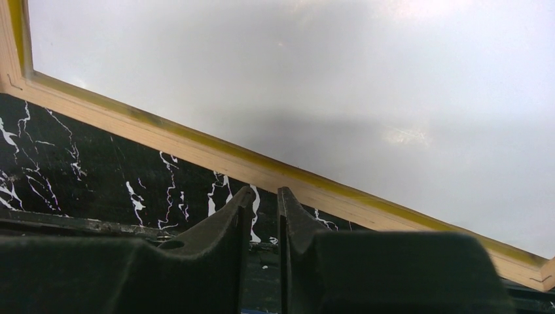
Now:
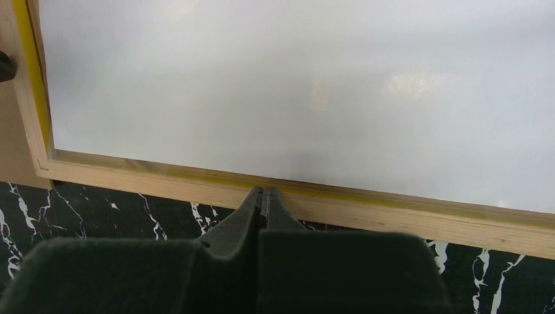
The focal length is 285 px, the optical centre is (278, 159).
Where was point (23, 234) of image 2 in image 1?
[5, 152]
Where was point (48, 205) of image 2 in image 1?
[27, 116]
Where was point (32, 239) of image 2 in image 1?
[15, 158]
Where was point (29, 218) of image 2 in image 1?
[7, 133]
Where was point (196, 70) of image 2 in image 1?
out of view
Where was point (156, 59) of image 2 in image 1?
out of view
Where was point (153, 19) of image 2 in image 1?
out of view
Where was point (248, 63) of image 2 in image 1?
out of view
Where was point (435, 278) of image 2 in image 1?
on the gripper
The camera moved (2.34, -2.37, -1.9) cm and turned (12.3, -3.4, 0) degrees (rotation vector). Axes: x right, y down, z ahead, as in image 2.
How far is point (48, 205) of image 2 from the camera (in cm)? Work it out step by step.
Match in image 1: (27, 116)
Lens distortion: small
Corrected for the turn = (27, 116) rotated by (-12.3, 3.4, 0) degrees = (58, 178)
Disparity in y = 178 - 205 = -27 px
Pixels from centre = 178 - 159 = 19 px
Depth = (focal length * move down - pixels from centre * move ahead) / disparity = (285 * (-2.37) - 19 * (-1.9)) / (-27) = (-675.45 - (-36.1)) / (-27) = -639.35 / (-27) = 23.7 cm
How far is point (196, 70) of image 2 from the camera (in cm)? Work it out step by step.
Match in image 1: out of view, so can't triangulate
Depth: about 15.2 cm
